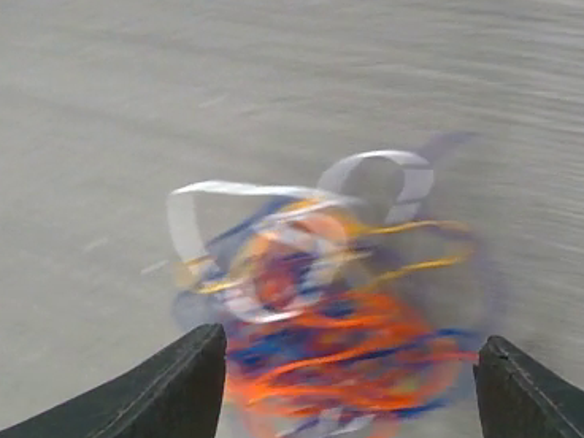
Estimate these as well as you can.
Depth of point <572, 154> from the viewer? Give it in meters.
0.215m
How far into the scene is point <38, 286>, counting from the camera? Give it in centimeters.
30.8cm
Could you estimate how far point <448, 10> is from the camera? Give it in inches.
9.6in
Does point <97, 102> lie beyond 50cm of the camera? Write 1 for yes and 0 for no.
0
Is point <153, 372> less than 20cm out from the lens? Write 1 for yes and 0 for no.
1
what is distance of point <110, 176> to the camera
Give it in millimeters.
300mm
